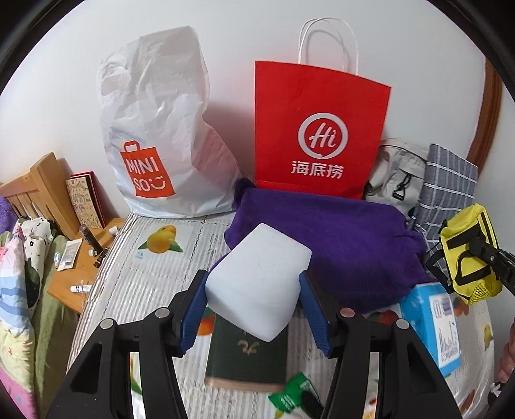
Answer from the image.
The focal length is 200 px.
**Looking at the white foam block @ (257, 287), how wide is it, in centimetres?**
approx. 4.9 centimetres

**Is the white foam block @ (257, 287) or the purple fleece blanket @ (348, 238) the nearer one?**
the white foam block

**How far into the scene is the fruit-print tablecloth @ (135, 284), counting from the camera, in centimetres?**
approx. 27.0 centimetres

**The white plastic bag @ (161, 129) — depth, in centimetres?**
approx. 21.5 centimetres

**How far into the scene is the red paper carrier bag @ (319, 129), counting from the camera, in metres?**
approx. 0.282 metres

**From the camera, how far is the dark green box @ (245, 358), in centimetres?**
approx. 16.0 centimetres

